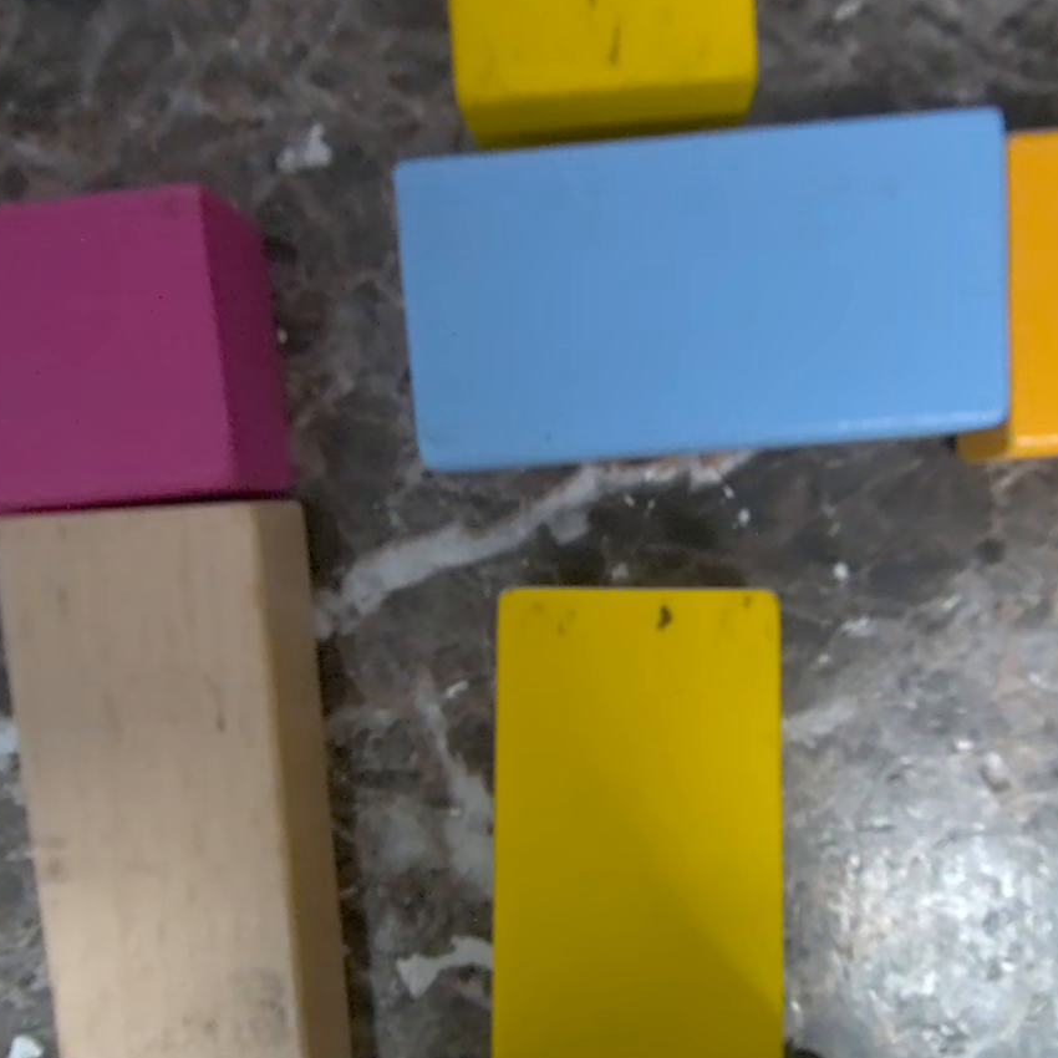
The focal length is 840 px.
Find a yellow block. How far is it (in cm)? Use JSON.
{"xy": [634, 1034], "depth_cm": 8.3}
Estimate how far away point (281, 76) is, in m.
0.096
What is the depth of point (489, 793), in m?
0.106
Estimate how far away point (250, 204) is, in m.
0.098
